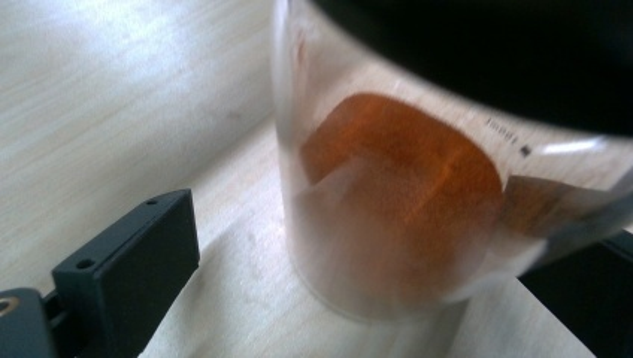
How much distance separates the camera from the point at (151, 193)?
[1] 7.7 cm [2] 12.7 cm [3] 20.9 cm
2
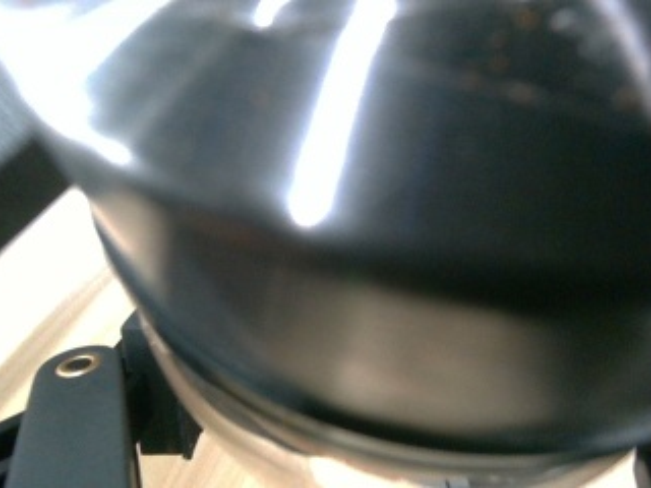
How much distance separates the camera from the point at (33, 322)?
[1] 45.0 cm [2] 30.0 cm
2
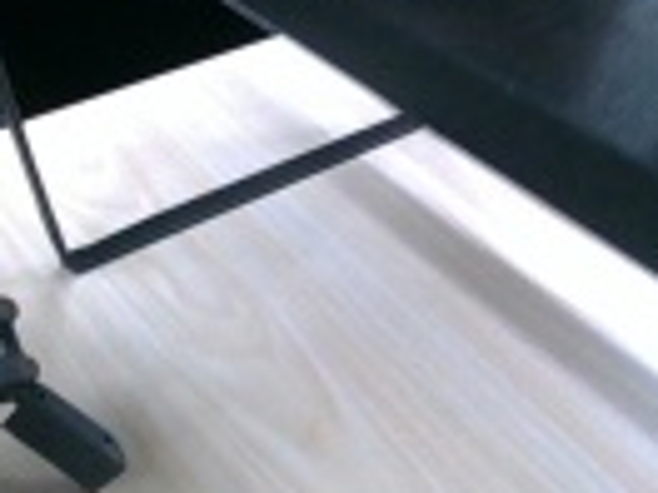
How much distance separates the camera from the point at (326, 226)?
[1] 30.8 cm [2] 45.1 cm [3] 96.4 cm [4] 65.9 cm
2
